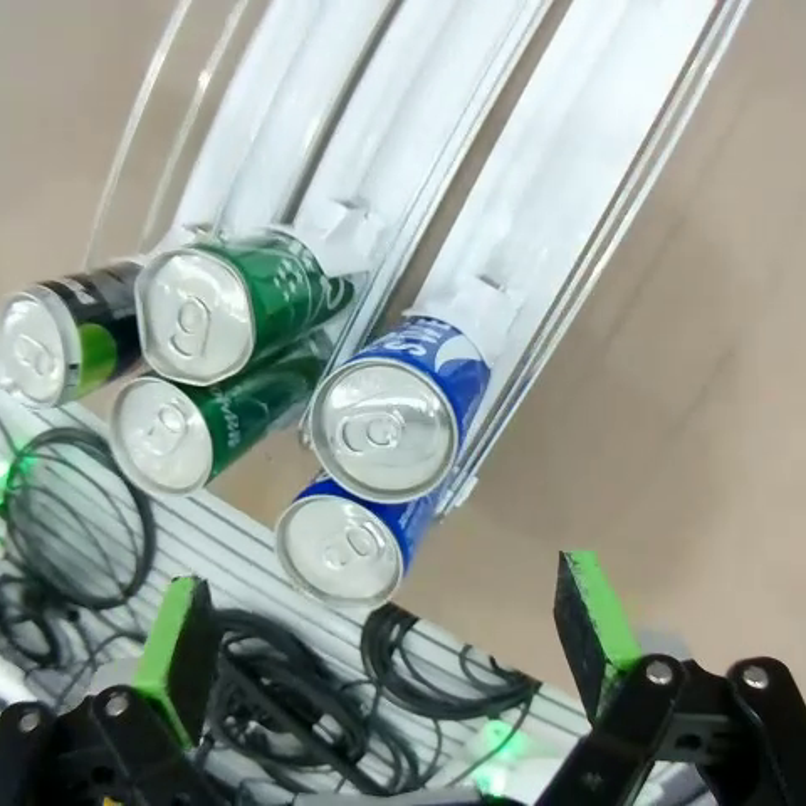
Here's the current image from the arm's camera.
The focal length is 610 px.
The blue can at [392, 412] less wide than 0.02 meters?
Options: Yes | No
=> No
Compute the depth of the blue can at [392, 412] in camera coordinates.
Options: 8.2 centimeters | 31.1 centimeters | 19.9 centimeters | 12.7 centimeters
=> 19.9 centimeters
